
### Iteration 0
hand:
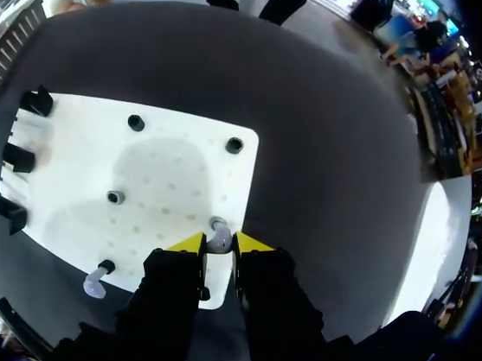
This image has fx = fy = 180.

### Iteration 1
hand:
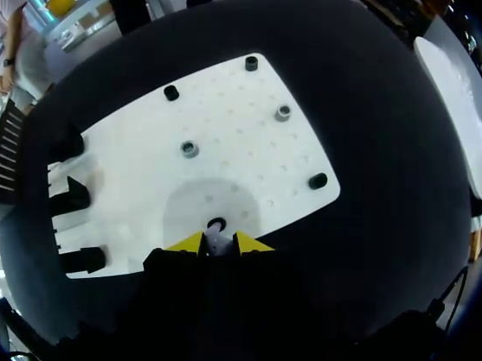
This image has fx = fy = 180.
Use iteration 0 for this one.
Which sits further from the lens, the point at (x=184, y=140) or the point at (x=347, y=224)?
the point at (x=347, y=224)
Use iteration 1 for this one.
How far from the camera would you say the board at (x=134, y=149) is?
approximately 0.137 m
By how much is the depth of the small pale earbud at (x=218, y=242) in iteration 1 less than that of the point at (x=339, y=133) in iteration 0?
0.063 m
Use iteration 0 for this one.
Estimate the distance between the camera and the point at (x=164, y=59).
approximately 0.135 m
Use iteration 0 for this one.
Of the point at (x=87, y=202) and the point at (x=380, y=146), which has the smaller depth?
the point at (x=87, y=202)
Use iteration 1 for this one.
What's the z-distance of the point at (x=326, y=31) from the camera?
approximately 0.166 m
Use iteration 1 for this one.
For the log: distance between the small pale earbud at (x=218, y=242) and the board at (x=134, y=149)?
approximately 0.106 m
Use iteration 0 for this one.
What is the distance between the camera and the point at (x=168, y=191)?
approximately 0.124 m
